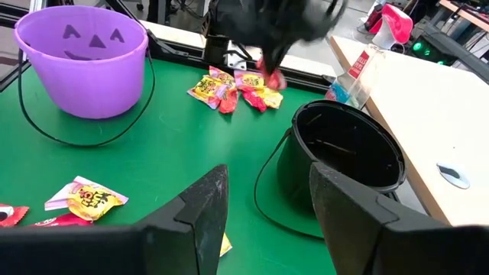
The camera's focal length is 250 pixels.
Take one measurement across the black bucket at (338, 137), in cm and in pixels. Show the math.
Real size ≈ 19.2 cm
Edge pixels: (277, 164), (392, 136)
Apparent size = sqrt((392 - 277)^2 + (164 - 136)^2) = 118 px
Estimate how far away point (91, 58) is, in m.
0.48
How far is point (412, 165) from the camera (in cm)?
54.9
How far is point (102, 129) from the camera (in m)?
0.43
